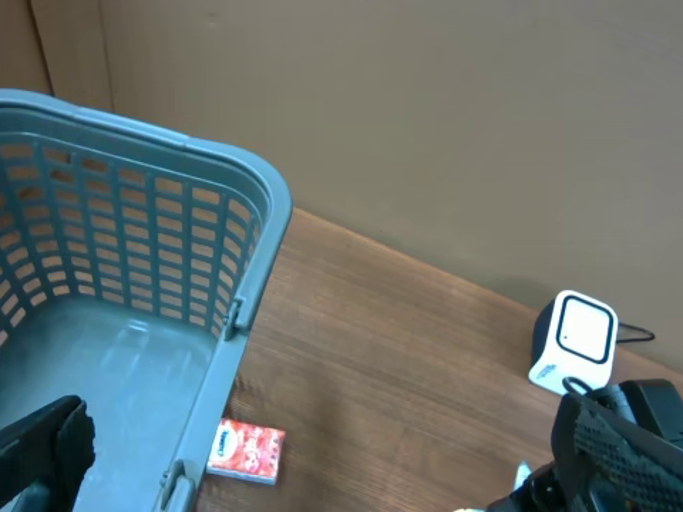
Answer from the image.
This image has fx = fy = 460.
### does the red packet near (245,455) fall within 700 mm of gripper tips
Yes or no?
Yes

